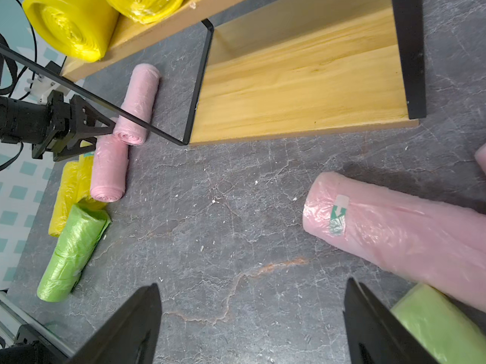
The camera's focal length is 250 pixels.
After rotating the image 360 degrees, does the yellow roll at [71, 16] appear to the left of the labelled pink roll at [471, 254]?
yes
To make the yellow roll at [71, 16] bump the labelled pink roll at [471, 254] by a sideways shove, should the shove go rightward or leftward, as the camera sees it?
rightward
